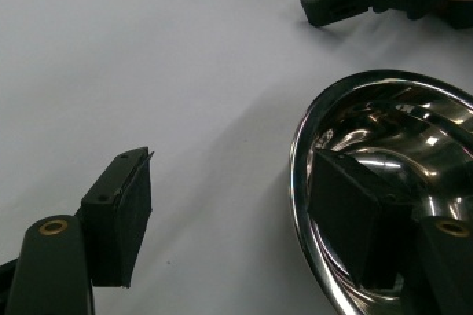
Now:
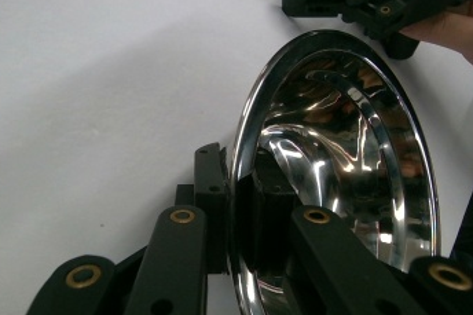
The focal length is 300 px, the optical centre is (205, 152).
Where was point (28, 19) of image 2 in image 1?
[86, 101]
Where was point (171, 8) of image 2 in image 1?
[199, 57]
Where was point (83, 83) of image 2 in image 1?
[134, 140]
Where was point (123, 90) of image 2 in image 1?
[168, 137]
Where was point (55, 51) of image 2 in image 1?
[109, 120]
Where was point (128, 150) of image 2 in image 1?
[181, 189]
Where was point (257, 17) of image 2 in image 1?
[284, 38]
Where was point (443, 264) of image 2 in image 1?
on the gripper
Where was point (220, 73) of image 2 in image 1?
[257, 100]
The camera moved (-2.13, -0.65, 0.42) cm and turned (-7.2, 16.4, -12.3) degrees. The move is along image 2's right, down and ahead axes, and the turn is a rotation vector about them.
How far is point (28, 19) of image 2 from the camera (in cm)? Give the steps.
Same point in image 1: (86, 101)
Lens distortion: small
Without the rotation = (86, 101) rotated by (7.2, -16.4, 12.3) degrees = (-14, 8)
Shift in x = -14 − 28 = -42 px
Pixels from centre = -14 − 205 = -219 px
Depth = (focal length × move right − pixels from centre × move ahead) ÷ shift = (300 × (-2.13) − (-219) × 0.42) ÷ (-42) = (-639 − (-91.98)) ÷ (-42) = -547.02 ÷ (-42) = 13.0 cm
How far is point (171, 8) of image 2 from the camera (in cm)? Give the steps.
Same point in image 1: (199, 57)
Lens distortion: small
Without the rotation = (199, 57) rotated by (7.2, -16.4, 12.3) degrees = (135, 0)
Shift in x = 135 − 171 = -36 px
Pixels from centre = 135 − 205 = -70 px
Depth = (focal length × move right − pixels from centre × move ahead) ÷ shift = (300 × (-2.13) − (-70) × 0.42) ÷ (-36) = (-639 − (-29.4)) ÷ (-36) = -609.6 ÷ (-36) = 16.9 cm
